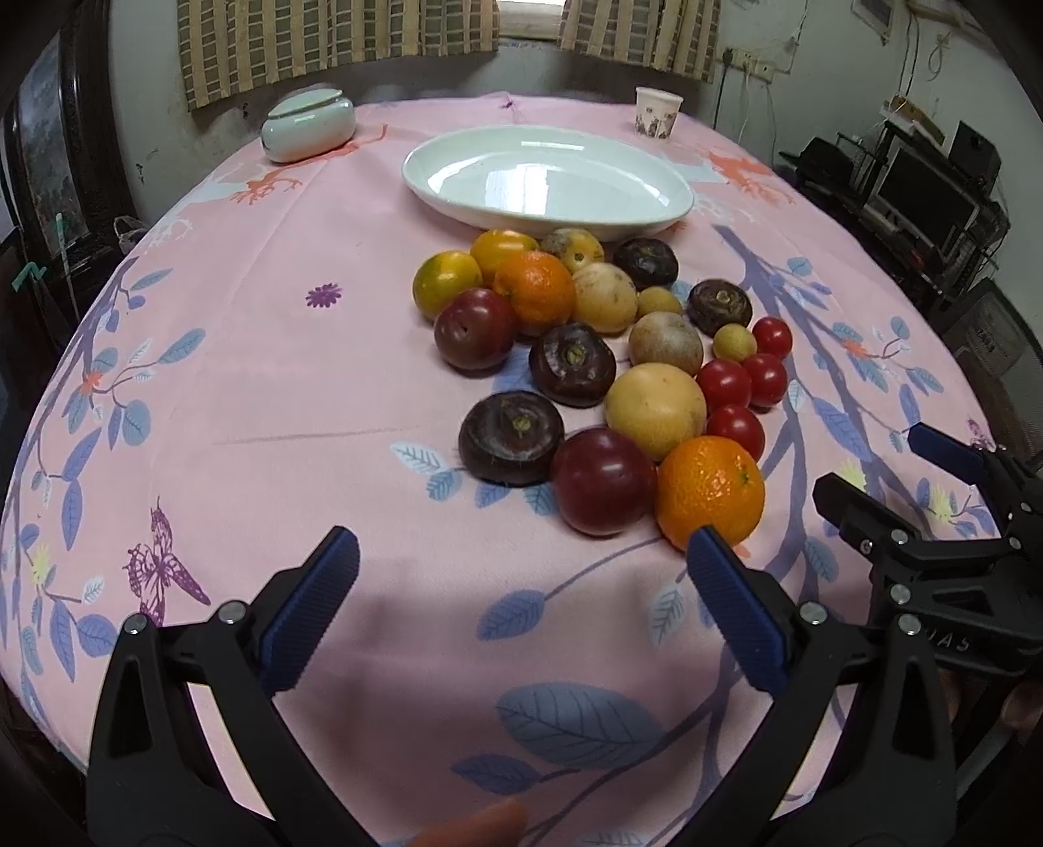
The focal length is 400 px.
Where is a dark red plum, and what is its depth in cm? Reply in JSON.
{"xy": [603, 481], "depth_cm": 13.4}
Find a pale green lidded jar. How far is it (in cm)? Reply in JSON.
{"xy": [308, 126], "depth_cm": 36.1}
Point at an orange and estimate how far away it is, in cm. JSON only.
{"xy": [711, 492], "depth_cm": 12.7}
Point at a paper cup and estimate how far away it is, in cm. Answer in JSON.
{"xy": [657, 113], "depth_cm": 43.8}
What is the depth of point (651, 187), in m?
0.34
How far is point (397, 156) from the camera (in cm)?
37.1
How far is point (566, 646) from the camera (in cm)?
12.5
